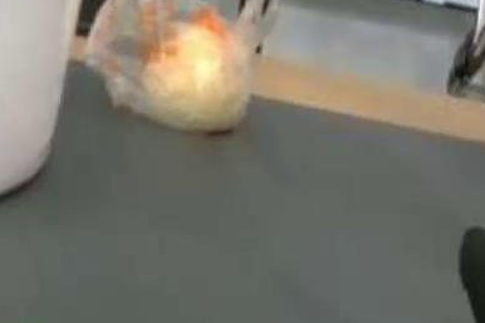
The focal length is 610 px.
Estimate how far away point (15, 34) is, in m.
0.250
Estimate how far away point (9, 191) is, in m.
0.298
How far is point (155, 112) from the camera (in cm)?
42.6
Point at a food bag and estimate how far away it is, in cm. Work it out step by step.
Pixel: (176, 64)
Edges: (86, 55), (255, 55)
Size in the image = 255 - 86 = 169 px
Real size ≈ 11.9 cm
Distance = focal length * real size / size in the image = 610 * 11.9 / 169 = 43.0 cm
